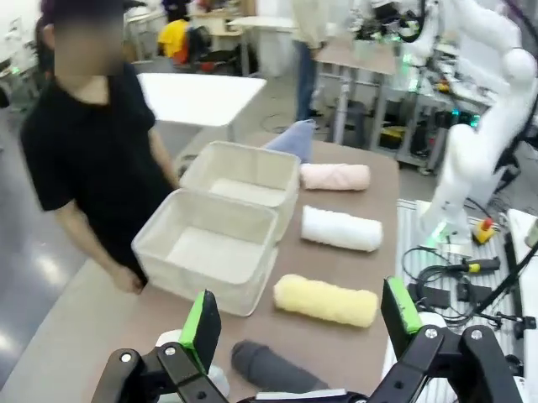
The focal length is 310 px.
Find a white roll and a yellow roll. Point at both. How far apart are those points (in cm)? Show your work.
White roll: at (340, 230), depth ≈ 75.8 cm
Yellow roll: at (320, 300), depth ≈ 61.4 cm
Difference across the image ≈ 15.5 cm
Depth difference = 75.8 − 61.4 = 14.4 cm
Distance = √(difference across the image² + depth difference²) = √(15.5² + 14.4²) = 21.2 cm
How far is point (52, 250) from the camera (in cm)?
183.0
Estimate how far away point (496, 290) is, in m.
0.618
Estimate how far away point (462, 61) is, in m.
1.951
